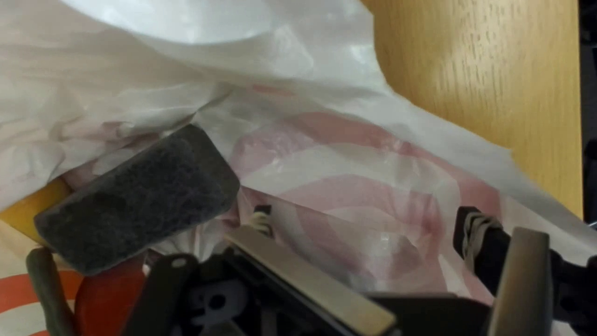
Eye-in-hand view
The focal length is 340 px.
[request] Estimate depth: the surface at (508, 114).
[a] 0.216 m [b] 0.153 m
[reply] a
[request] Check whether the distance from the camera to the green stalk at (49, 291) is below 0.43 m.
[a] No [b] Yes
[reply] b
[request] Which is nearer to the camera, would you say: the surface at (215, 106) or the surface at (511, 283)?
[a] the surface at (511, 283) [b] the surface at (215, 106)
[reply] a
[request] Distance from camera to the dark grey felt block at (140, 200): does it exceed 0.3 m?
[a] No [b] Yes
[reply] a
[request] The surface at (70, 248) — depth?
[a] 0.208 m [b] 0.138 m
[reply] a
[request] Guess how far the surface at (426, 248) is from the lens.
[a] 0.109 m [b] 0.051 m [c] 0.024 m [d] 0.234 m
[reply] d
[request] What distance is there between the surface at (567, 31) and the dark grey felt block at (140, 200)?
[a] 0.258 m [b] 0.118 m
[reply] a
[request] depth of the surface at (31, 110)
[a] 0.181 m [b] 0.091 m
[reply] a
